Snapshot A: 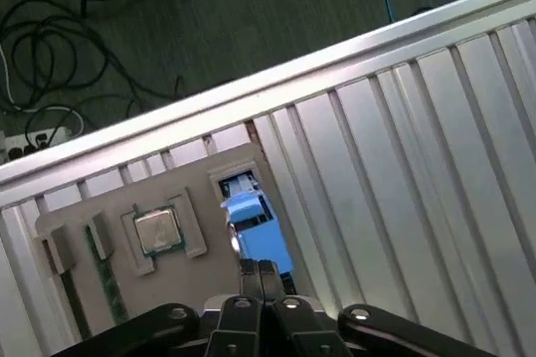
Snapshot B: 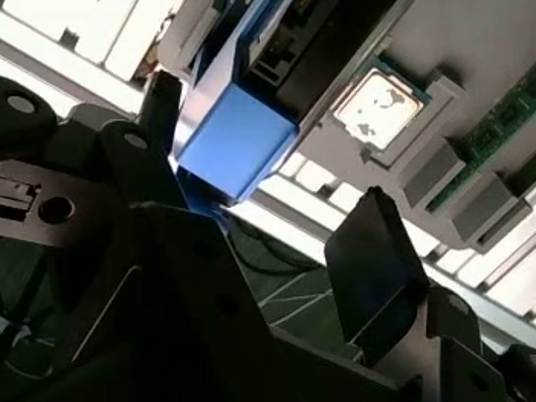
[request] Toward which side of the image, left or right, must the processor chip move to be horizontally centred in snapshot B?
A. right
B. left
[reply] B
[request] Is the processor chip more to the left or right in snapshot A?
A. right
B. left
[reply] B
